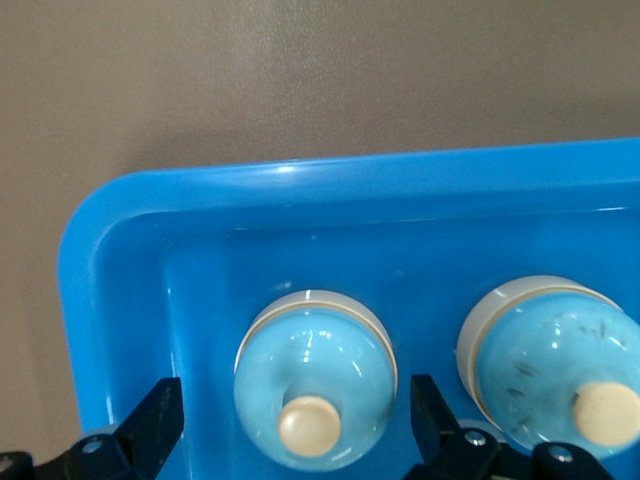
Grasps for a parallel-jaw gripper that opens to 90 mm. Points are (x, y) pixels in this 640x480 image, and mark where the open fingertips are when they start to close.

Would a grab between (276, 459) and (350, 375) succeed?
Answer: No

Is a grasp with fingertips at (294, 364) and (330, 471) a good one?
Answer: No

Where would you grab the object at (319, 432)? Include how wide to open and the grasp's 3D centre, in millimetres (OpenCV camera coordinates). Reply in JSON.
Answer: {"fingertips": [[252, 394], [373, 444]], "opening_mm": 42, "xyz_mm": [-3, 57, 124]}

